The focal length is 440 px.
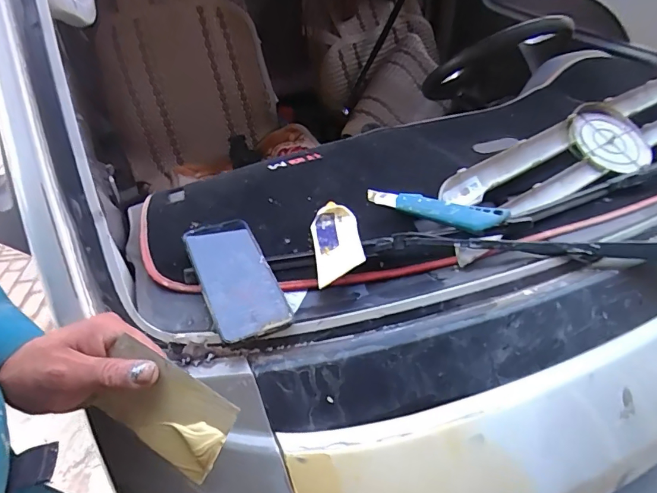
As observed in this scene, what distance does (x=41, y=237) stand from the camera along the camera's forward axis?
1.368 feet

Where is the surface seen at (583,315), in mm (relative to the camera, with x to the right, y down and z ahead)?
(306, 82, 528)

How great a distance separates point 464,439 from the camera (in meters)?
0.461

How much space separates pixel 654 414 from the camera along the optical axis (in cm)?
53.3

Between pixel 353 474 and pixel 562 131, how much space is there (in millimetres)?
605

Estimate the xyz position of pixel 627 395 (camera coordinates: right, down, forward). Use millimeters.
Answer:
(356, 177, 523)

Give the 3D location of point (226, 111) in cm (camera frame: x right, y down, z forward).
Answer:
(-32.9, -43.5, 142.0)

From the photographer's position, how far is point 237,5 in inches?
55.75

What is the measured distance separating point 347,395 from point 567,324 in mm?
280

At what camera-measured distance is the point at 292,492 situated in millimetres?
425

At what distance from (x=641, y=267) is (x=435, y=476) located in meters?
0.375

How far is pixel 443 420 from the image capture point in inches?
18.10

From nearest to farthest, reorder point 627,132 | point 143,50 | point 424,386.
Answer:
1. point 424,386
2. point 627,132
3. point 143,50

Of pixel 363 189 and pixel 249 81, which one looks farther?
pixel 249 81

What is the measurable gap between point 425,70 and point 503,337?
49.53 inches

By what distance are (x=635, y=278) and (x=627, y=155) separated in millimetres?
259

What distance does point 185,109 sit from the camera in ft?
4.501

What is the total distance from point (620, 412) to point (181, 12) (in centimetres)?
143.9

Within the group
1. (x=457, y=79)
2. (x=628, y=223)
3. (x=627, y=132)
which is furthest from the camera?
(x=457, y=79)

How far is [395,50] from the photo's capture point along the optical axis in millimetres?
1541

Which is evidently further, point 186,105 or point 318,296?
point 186,105

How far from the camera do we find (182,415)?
1.135 ft

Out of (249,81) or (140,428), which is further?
(249,81)
